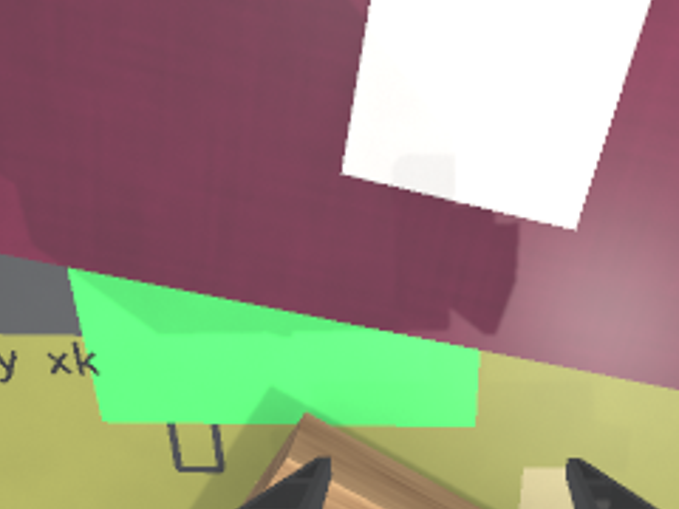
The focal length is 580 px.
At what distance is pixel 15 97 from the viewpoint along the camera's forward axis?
0.16 meters

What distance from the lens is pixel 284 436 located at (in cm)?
17.3

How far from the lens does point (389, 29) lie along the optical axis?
13.8 centimetres

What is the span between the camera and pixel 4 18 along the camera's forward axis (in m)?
0.15

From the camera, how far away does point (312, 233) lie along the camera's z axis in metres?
0.15

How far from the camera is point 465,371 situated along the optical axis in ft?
0.52

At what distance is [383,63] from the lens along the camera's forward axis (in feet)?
0.46

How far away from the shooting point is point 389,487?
156mm
